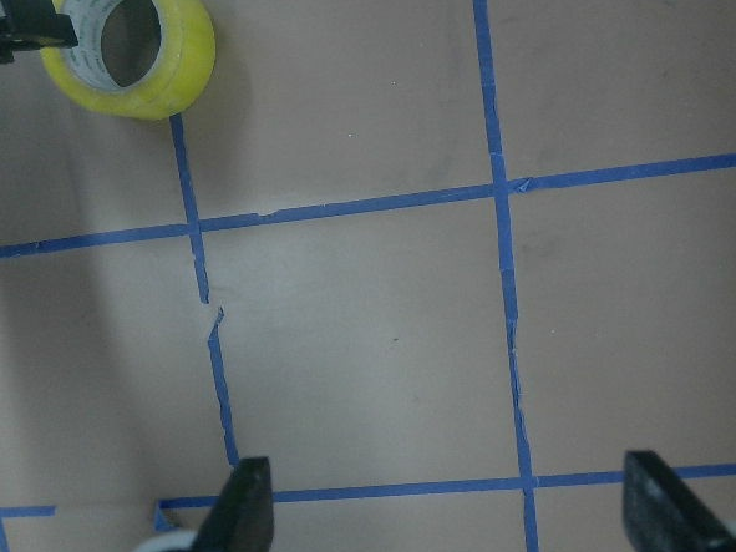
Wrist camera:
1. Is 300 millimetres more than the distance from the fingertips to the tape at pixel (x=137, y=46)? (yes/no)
No
